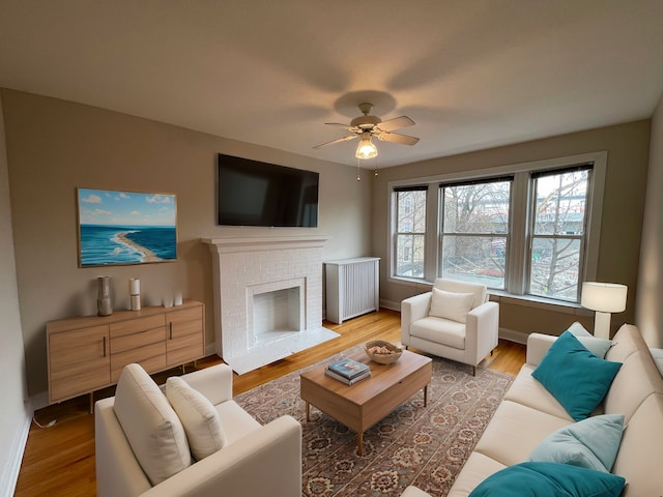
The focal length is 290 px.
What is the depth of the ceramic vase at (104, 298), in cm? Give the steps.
Opposite edges: (103, 276), (105, 316)
Real size ≈ 35.0 cm
Size in pixels = √((105 - 103)² + (316 - 276)²) = 40 px
Distance from the camera = focal length · real size / size in pixels = 290 · 35.0 / 40 = 253.8 cm
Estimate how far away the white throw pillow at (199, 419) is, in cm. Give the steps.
Opposite edges: (175, 376), (210, 455)
Real size ≈ 35.6 cm
Size in pixels = √((210 - 175)² + (455 - 376)²) = 86 px
Distance from the camera = focal length · real size / size in pixels = 290 · 35.6 / 86 = 120.0 cm
